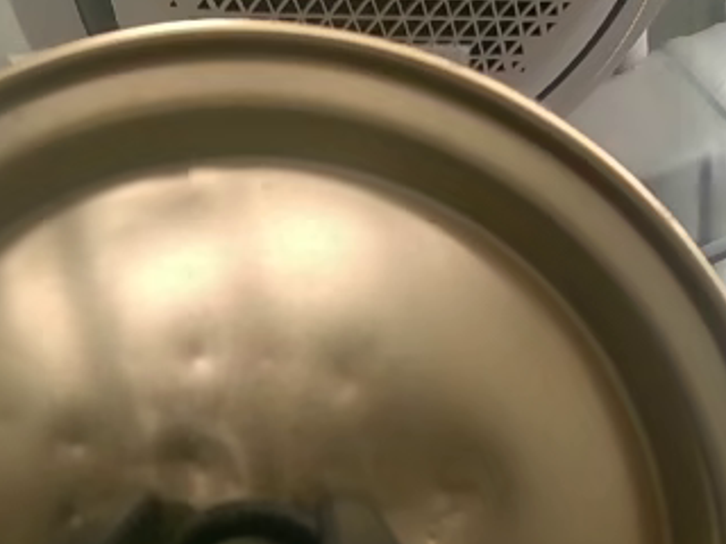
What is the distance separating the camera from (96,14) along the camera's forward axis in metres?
1.118

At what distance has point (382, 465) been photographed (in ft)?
0.483

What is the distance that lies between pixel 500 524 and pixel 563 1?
1228mm

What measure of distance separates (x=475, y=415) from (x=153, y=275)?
0.059 meters

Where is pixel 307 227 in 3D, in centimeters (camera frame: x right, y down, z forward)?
(-1.0, -0.7, 15.2)

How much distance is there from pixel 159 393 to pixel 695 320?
0.089 m

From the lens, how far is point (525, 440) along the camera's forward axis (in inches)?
5.89

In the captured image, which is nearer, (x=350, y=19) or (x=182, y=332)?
(x=182, y=332)

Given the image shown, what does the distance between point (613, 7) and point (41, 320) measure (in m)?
1.308

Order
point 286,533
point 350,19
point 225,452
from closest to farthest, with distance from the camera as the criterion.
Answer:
point 286,533 < point 225,452 < point 350,19

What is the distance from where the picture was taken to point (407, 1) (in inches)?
47.13

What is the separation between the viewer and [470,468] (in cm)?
14.9

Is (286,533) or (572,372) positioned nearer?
(286,533)

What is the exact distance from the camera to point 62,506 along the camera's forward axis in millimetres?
141

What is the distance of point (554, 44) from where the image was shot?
1313 millimetres

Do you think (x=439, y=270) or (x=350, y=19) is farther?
(x=350, y=19)

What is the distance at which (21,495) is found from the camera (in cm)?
14.2

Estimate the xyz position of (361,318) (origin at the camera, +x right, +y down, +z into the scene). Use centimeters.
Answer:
(0.0, 0.8, 15.0)

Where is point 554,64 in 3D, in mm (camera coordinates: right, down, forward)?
(284, -307, 1335)

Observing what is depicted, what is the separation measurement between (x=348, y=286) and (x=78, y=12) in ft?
3.522

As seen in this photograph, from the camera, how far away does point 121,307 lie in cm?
14.7

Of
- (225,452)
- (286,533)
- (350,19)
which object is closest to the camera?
(286,533)
